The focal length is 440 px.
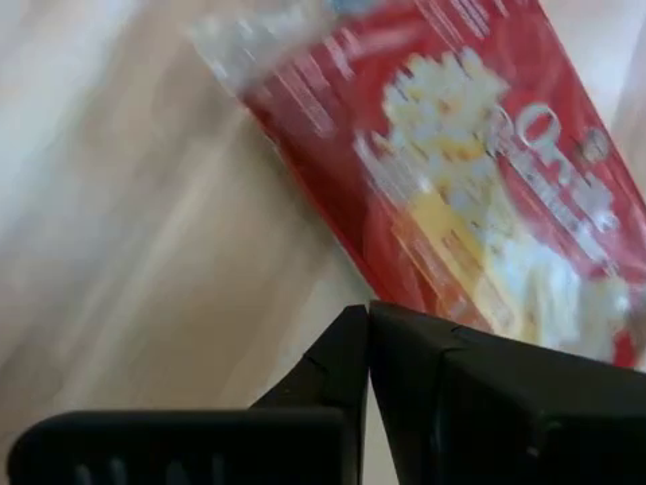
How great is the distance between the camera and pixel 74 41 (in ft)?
0.34

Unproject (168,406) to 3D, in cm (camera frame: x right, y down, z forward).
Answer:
(-3.6, 3.8, 10.1)

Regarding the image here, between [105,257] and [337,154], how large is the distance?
0.196 feet

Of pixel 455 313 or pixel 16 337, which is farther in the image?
pixel 455 313

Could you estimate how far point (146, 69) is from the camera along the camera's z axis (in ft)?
0.35

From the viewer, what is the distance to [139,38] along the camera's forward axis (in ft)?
0.36

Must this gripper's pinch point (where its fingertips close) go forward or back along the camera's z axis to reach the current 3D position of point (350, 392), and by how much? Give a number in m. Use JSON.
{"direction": "back", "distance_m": 0.045}

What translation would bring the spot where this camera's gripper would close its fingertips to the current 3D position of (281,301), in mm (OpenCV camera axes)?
(-21, -5, 6)

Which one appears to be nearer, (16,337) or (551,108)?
(16,337)

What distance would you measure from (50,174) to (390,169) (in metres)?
0.08

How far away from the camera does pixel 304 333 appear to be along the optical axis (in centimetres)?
11.7

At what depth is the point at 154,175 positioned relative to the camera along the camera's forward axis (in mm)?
106

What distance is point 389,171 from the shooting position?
0.11 meters

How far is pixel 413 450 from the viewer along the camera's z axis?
0.208 ft

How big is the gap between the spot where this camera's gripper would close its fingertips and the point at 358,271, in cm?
1.3

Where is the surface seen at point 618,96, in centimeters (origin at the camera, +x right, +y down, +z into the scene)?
(12.4, -6.1, 18.1)

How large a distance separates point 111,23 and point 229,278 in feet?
0.23

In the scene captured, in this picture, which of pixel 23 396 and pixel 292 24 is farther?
pixel 292 24

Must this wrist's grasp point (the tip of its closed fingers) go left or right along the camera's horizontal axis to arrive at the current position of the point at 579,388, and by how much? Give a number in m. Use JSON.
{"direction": "right", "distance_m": 0.018}

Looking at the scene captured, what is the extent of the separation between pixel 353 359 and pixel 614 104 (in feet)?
0.57

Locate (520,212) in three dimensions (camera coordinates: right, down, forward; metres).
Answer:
(0.057, -0.009, 0.126)

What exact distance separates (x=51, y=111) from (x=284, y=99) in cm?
5.3

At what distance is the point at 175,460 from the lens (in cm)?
3.8

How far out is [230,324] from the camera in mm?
109
